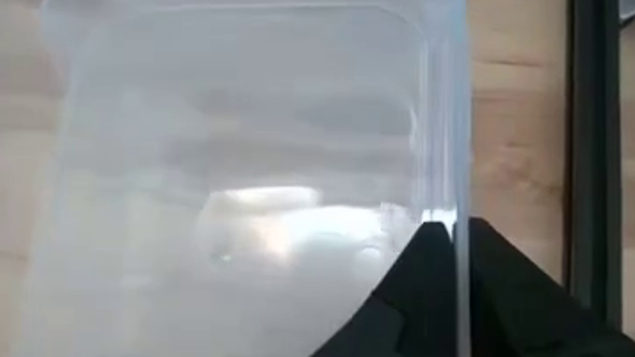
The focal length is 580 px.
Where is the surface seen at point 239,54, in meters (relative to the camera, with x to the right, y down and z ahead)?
(-0.038, -0.062, 0.290)

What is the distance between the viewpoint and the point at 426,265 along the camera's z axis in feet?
0.27

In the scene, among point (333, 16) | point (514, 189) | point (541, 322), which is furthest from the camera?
point (333, 16)

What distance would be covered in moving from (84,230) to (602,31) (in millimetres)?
261

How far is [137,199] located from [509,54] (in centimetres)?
19.2

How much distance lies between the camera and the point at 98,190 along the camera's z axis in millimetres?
284

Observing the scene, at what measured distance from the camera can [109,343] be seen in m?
0.27

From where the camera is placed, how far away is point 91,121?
294 millimetres

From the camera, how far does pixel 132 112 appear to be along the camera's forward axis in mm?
291

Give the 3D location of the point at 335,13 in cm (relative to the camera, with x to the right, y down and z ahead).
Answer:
(0.9, -8.3, 28.8)

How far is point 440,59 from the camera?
0.895ft

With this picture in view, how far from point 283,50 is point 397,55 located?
56 mm

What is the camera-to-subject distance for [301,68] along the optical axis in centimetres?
28.4

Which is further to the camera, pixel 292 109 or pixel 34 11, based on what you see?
pixel 34 11

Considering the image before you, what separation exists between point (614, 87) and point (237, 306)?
198mm

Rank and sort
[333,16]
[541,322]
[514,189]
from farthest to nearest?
[333,16] → [514,189] → [541,322]

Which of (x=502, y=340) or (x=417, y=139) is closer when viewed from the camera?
(x=502, y=340)

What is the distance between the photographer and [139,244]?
0.27 metres

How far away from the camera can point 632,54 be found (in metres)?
0.27

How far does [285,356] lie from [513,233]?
0.11m

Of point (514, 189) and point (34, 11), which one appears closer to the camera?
point (514, 189)

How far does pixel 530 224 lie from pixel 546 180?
2.3 centimetres

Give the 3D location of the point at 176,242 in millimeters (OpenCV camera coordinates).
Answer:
(-62, 28, 271)
